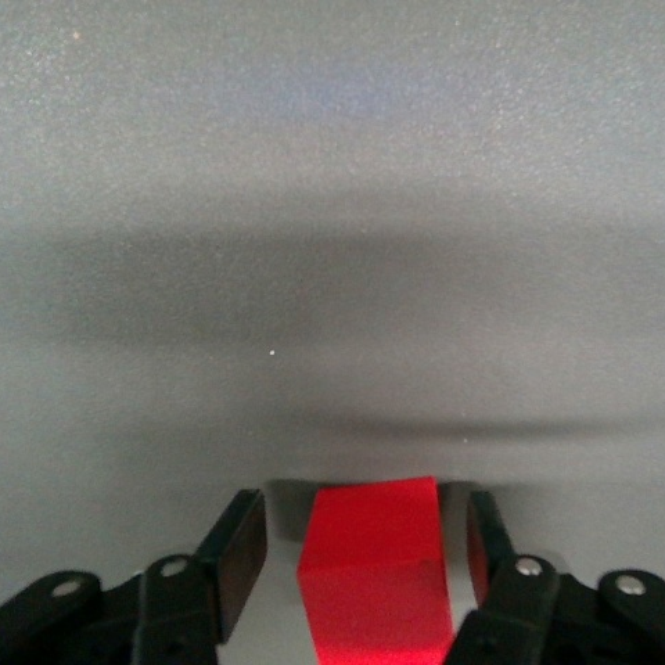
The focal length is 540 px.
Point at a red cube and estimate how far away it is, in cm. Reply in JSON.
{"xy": [373, 556], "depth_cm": 12.7}
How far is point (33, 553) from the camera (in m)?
0.163
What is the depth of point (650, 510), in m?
0.157
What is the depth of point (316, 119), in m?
0.128
